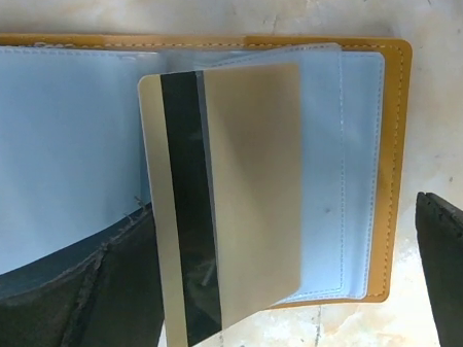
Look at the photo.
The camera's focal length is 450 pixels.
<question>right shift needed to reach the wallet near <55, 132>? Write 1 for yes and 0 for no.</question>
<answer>0</answer>
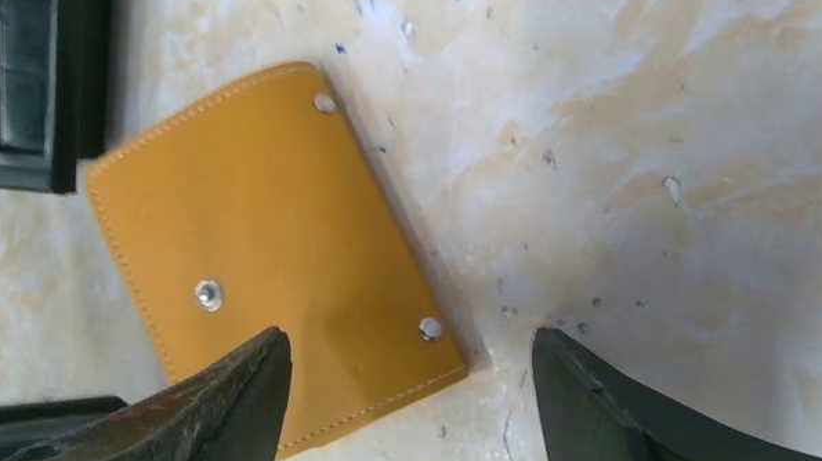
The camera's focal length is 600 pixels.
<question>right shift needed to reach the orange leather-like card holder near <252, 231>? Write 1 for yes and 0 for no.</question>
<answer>0</answer>
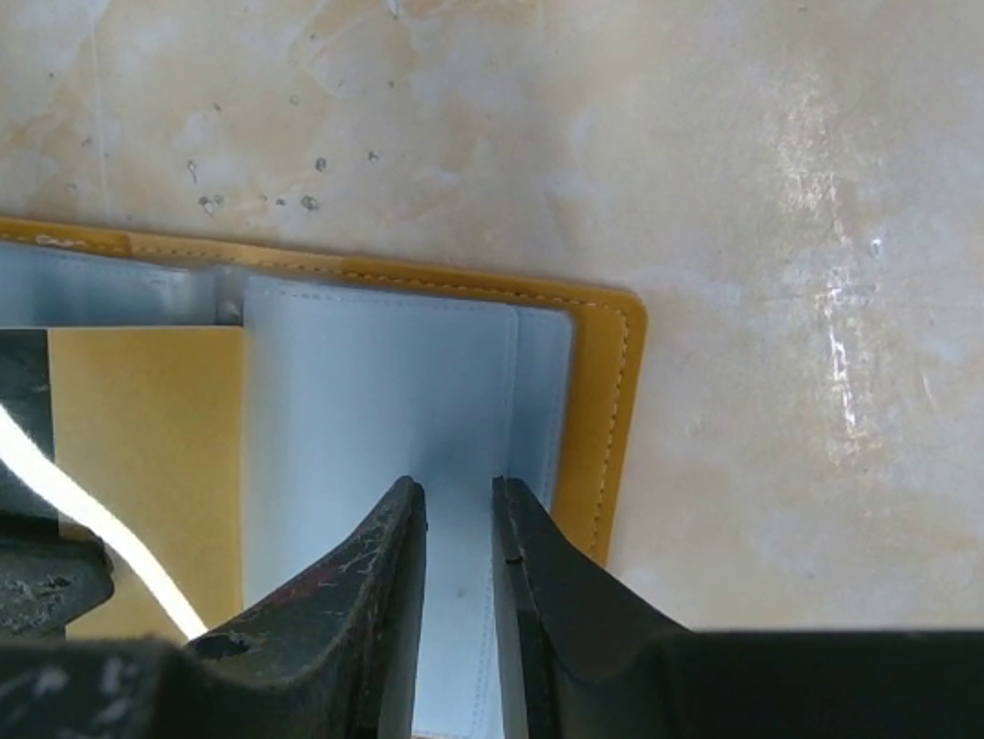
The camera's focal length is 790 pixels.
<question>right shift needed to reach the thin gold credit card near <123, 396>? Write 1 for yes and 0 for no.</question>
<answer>0</answer>
